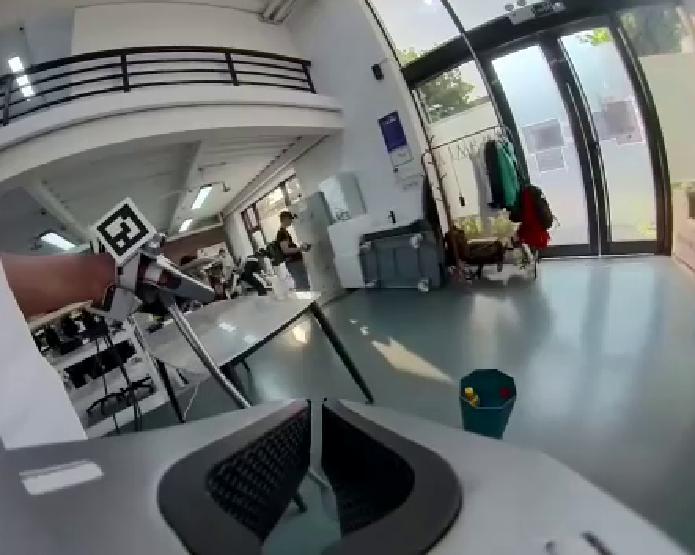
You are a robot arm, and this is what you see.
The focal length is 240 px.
depth of point (x=359, y=297)
I need it in m. Roughly is fine.
Answer: 3.2
distance camera point (x=467, y=274)
I need it in m. Roughly is fine.
Answer: 2.6
which is nearer, point (x=258, y=143) or point (x=299, y=161)
Answer: point (x=258, y=143)
Point (x=337, y=65) — depth (m)? Roughly is fine.
Answer: 2.6
Quick one: depth of point (x=419, y=200) (m)? Roughly is fine.
Answer: 2.9
Depth of point (x=390, y=110) from the viewer (m)? Roughly is fine.
Answer: 2.6
Tell me the distance between point (x=419, y=200) and point (x=258, y=143). I need it in m. Roughly is fine.
Answer: 2.4
